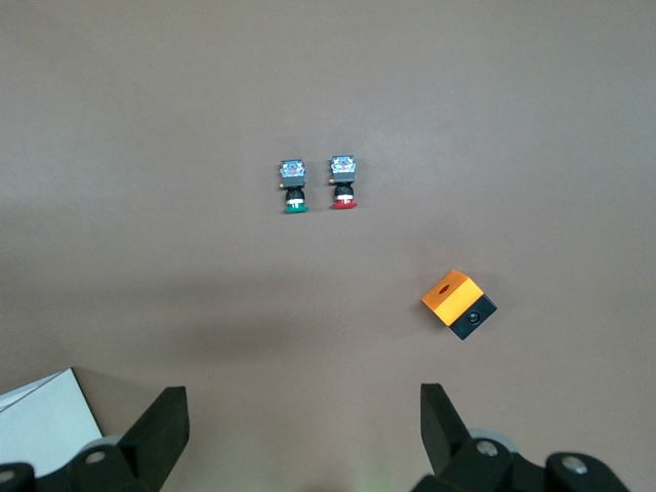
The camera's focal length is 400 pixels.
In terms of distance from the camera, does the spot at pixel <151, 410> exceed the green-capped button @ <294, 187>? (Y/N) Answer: N
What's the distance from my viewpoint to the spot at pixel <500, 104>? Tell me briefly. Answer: Roughly 61.7 centimeters from the viewpoint.
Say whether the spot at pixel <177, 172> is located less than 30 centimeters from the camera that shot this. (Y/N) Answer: N
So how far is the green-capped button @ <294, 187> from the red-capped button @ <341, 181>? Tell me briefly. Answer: Just about 7.2 centimeters.
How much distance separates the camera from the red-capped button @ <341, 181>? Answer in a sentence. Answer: It's roughly 60.3 centimeters from the lens.
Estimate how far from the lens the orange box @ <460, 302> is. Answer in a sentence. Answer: Its depth is about 57.3 centimeters.
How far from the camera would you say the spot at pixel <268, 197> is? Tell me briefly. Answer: Depth: 62.8 centimeters.
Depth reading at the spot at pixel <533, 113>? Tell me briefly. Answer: Looks like 61.9 centimeters.
